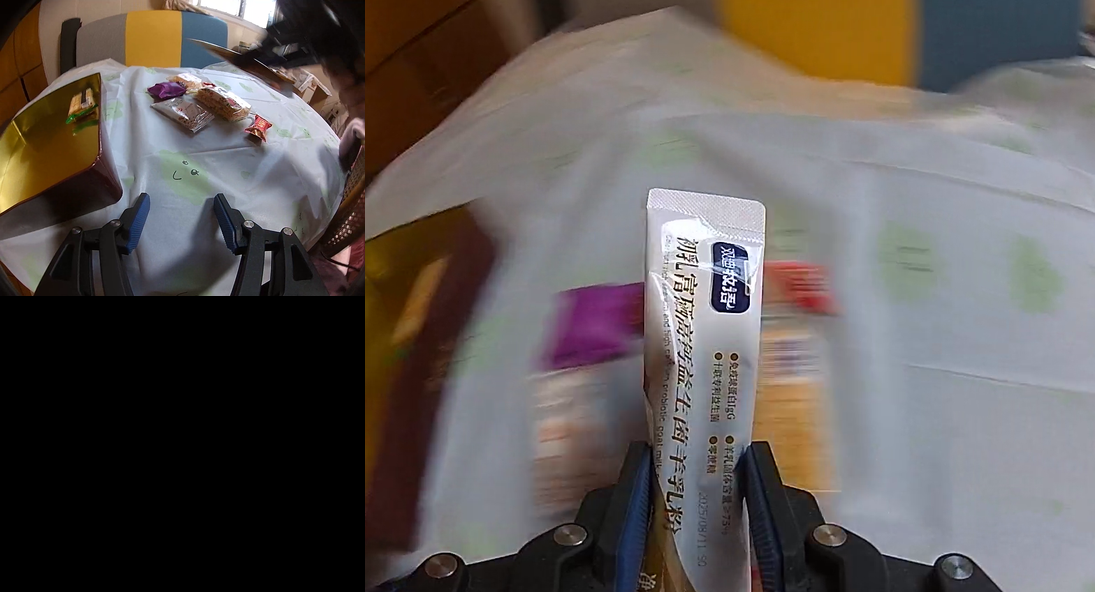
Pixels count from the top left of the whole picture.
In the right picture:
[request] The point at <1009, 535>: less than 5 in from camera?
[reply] No
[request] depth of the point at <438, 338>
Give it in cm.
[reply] 25.5 cm
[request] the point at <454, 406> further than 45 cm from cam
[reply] No
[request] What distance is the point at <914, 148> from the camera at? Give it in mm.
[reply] 328 mm
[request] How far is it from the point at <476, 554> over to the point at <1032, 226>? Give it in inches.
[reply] 17.3 in
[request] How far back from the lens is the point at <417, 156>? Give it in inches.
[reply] 22.5 in
